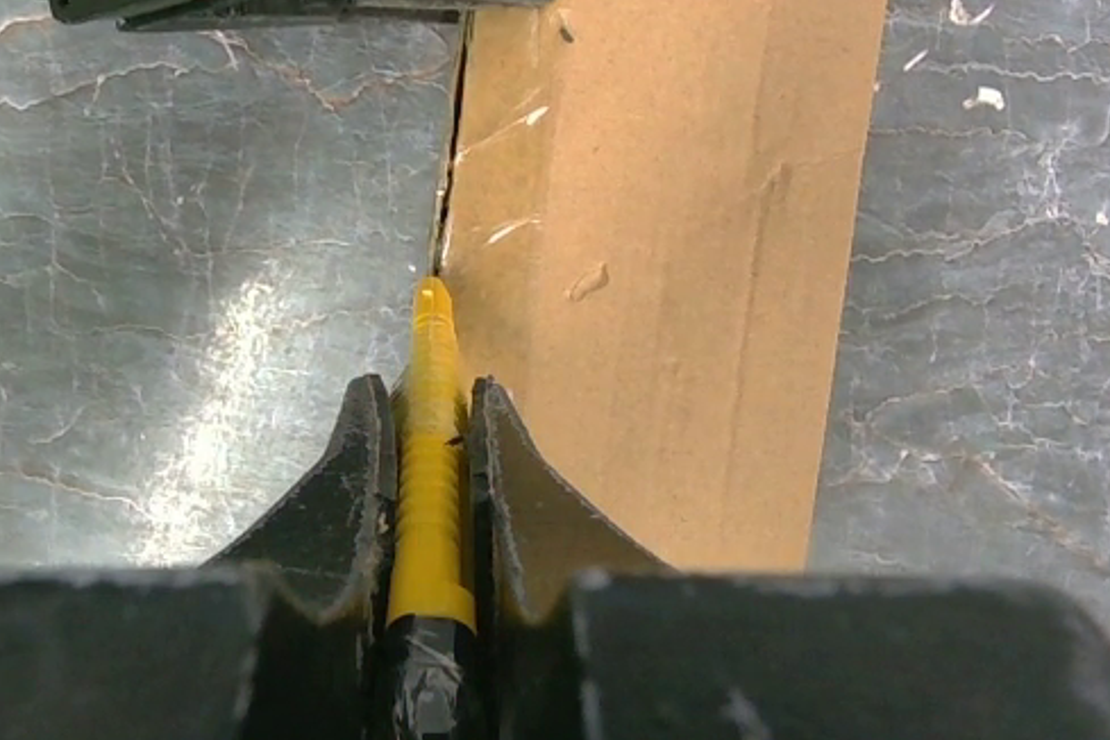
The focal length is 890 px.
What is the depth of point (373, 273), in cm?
25.1
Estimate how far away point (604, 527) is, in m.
0.089
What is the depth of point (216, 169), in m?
0.251
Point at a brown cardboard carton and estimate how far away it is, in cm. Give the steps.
Location: (643, 246)
Opposite edges: (453, 154), (855, 212)
Apparent span = √((855 - 453)² + (212 - 154)²) = 406 px
True span ≈ 9.4 cm
Depth = focal length × true span / apparent span = 890 × 9.4 / 406 = 20.6 cm
